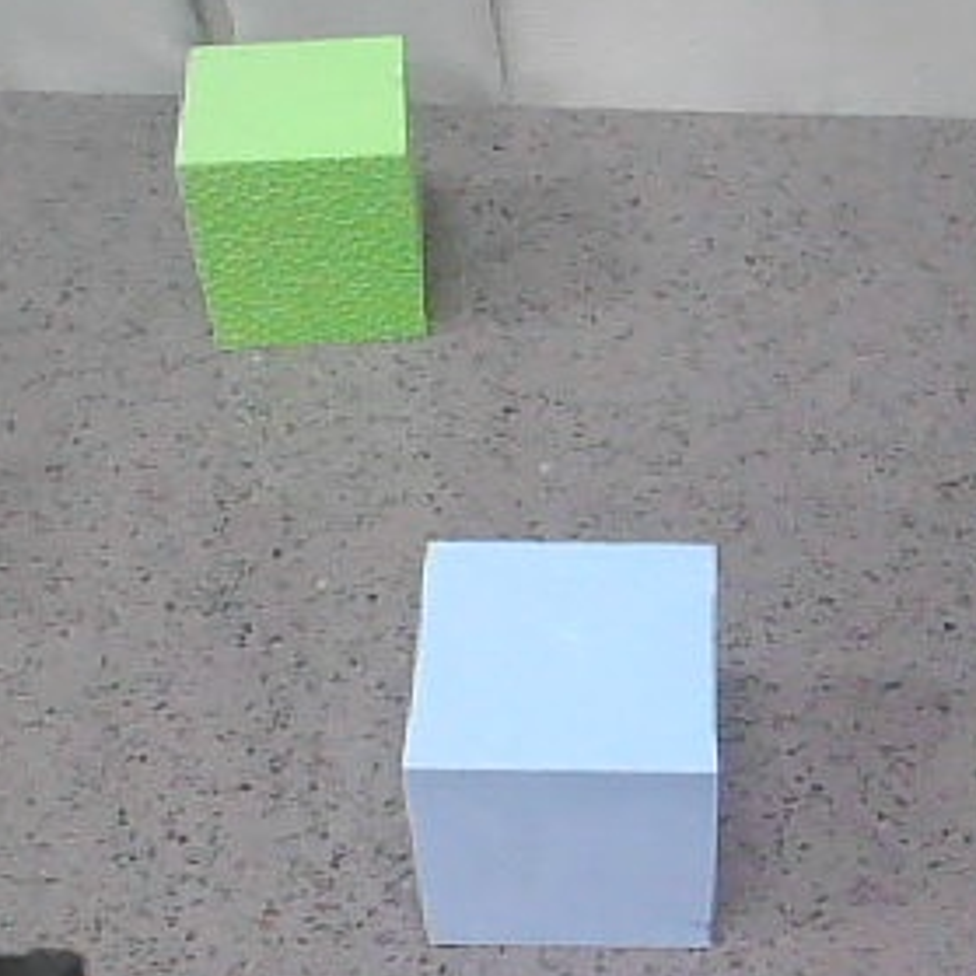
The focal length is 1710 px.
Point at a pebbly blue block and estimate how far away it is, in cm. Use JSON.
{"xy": [557, 760], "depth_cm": 31.6}
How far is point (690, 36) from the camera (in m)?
0.574
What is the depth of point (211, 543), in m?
0.445
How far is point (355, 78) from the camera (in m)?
0.482
